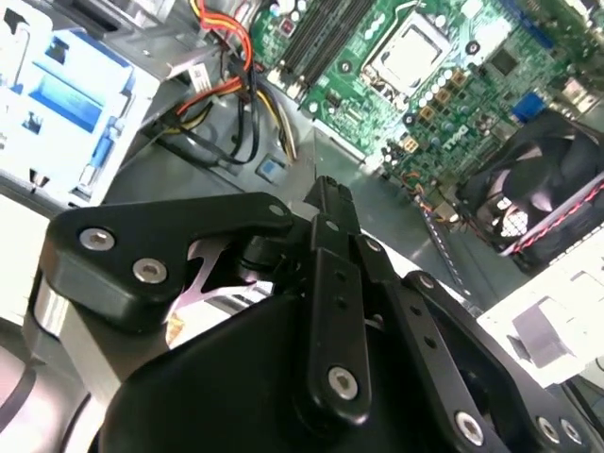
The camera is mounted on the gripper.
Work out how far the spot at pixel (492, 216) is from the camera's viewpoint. From the viewpoint of this photo, the spot at pixel (492, 216) is 27.5 cm away.
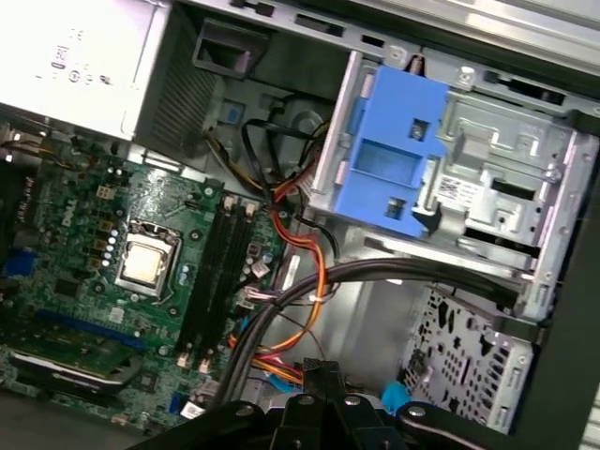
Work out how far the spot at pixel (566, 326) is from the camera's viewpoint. From the viewpoint of this photo, the spot at pixel (566, 326) is 19.3 cm away.
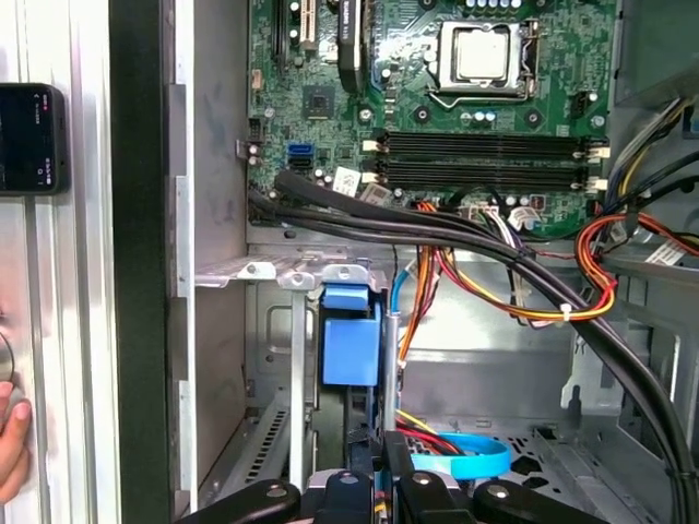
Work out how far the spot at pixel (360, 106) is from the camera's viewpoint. From the viewpoint of this photo, the spot at pixel (360, 106) is 29.8 cm away.
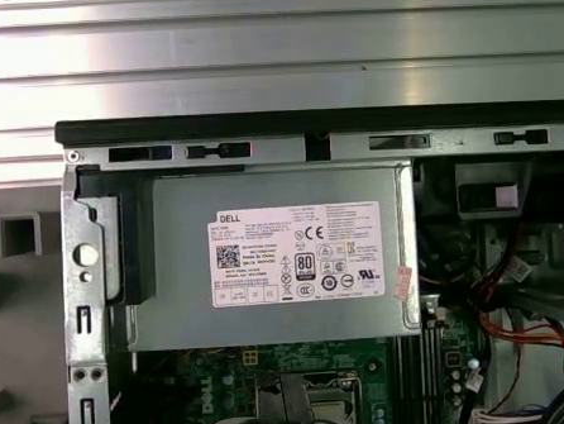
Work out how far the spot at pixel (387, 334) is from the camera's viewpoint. From the viewpoint of this photo, the spot at pixel (387, 334) is 22.8 cm away.
